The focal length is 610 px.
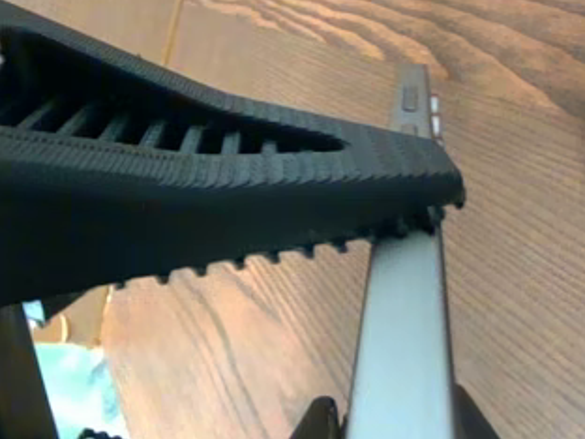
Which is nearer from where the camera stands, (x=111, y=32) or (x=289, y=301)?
(x=289, y=301)

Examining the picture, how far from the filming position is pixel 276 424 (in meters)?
0.394

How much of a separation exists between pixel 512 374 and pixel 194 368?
345 millimetres

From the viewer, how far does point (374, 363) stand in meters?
0.078

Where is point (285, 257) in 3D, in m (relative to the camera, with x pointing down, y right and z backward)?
(0.026, -0.003, -0.413)

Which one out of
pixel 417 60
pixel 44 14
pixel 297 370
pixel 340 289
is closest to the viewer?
pixel 417 60

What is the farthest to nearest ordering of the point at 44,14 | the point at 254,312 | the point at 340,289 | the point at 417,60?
the point at 44,14 → the point at 254,312 → the point at 340,289 → the point at 417,60

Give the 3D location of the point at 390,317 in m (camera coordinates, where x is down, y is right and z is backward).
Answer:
(0.014, 0.014, -0.084)

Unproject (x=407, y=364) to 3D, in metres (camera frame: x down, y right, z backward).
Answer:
(0.019, 0.015, -0.077)

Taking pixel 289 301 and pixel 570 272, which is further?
pixel 289 301

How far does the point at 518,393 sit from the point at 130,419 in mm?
526

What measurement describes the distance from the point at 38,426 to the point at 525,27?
233 mm

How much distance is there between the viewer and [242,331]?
0.457 meters

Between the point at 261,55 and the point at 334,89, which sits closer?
the point at 334,89

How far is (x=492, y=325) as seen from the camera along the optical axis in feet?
0.811

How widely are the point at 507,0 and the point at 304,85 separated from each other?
0.613ft

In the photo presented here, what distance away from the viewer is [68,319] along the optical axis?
2.688 feet

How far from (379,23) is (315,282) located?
0.160 metres

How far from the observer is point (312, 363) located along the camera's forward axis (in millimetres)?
366

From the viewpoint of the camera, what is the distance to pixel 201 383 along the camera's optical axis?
20.10 inches

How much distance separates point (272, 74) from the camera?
1.574 ft

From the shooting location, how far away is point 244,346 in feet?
1.477

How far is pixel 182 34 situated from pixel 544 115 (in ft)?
1.827
